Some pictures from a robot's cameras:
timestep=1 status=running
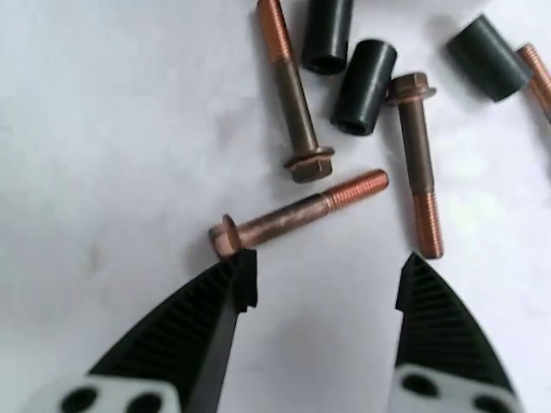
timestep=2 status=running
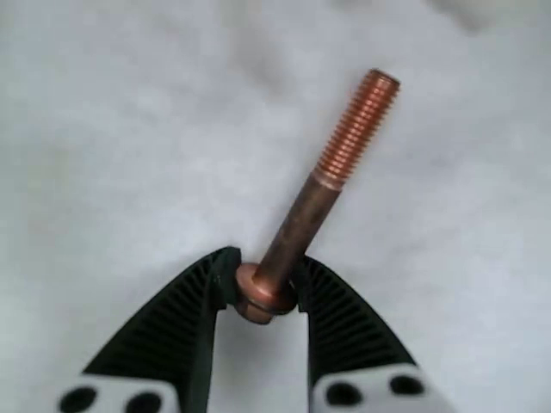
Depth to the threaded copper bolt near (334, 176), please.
Approximately 11.7 centimeters.
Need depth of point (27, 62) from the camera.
Approximately 11.5 centimeters.
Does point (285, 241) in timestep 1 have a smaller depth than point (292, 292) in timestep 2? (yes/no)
No.
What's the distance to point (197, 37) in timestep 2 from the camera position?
Approximately 11.4 centimeters.
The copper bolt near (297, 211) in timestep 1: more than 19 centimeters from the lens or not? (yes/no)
No.
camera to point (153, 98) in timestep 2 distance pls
Approximately 12.0 centimeters.
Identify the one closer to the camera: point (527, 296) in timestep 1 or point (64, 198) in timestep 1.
Point (64, 198) in timestep 1.
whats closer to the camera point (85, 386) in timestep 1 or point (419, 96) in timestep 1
Point (85, 386) in timestep 1.
